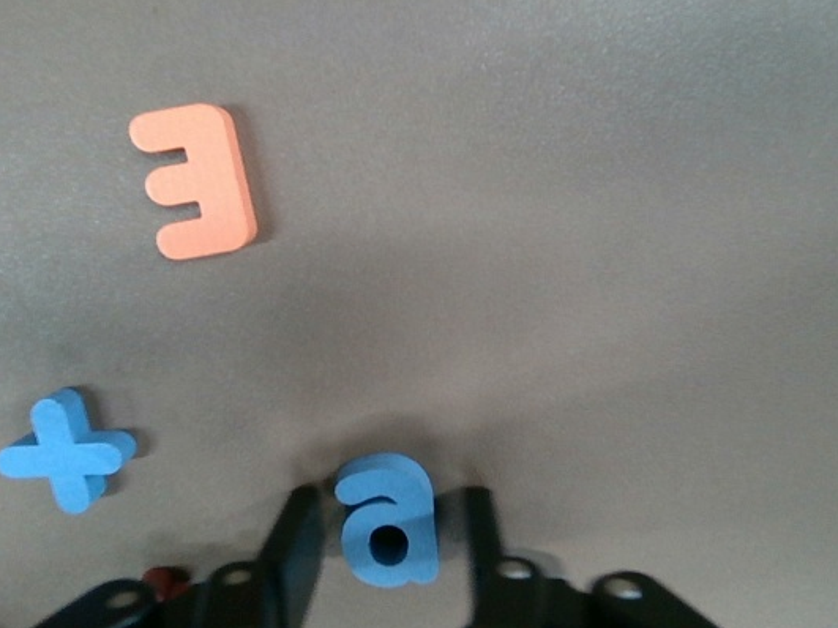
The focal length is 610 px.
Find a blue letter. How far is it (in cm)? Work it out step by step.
Pixel: (389, 518)
Endpoints: (379, 455), (397, 586)
Span in pixels = √((397 − 379)² + (586 − 455)²) = 132 px
Physical span ≈ 3.5 cm
Distance = focal length × physical span / span in pixels = 610 × 3.5 / 132 = 16.2 cm
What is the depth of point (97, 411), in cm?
15.1
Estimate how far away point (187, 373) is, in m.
0.149
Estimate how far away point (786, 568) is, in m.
0.162
